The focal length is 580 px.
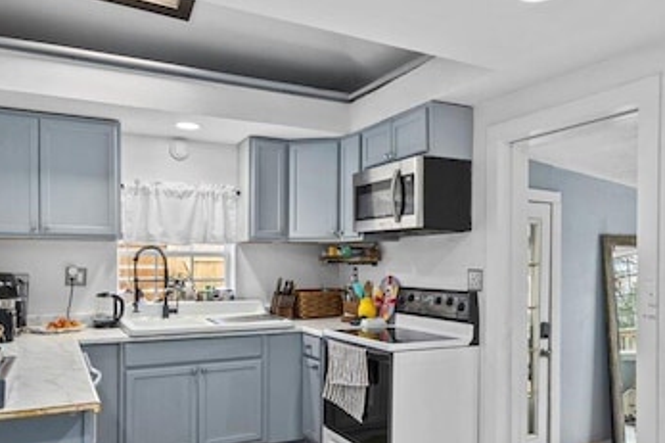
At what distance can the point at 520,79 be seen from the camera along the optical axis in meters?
2.91

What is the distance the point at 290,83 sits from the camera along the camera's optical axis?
13.7 ft

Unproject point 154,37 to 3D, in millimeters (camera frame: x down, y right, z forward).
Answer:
(-1047, -1024, 3465)

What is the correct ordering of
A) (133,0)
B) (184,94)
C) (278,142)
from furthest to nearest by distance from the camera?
1. (278,142)
2. (184,94)
3. (133,0)

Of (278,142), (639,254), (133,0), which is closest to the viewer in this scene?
(639,254)

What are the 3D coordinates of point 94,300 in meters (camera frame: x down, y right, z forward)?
(0.55, -1.63, 3.98)

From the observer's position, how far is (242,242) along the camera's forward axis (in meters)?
4.33

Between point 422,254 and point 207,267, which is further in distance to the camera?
point 207,267

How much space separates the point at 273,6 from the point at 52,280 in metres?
2.65

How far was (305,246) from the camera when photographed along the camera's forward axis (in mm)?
4699

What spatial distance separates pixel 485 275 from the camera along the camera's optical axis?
10.5 feet

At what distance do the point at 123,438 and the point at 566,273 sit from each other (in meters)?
3.08

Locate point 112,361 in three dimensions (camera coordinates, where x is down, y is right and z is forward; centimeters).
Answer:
(82, -128, 333)

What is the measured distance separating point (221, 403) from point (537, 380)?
210 cm

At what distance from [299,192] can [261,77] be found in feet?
2.73

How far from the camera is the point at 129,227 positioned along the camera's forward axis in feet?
13.4

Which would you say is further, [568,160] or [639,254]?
[568,160]

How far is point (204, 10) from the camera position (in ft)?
10.1

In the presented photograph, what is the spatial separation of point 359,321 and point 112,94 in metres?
2.14

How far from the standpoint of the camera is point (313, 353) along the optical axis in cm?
381

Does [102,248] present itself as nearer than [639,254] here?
No

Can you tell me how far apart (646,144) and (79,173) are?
3152 millimetres

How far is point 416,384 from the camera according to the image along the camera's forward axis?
299 cm
